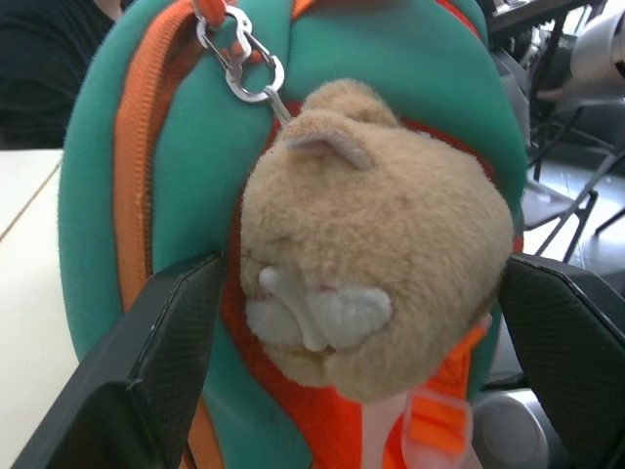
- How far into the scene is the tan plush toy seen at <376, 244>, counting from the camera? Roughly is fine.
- Estimated at 8cm.
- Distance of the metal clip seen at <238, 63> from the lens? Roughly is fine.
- The metal clip seen at <238, 63> sits about 10cm away.
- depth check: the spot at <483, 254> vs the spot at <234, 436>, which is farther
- The spot at <234, 436> is deeper.
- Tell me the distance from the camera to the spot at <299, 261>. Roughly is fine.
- I'd say 9cm.
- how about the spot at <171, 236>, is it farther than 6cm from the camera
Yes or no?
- Yes
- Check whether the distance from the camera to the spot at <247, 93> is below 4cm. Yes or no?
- No
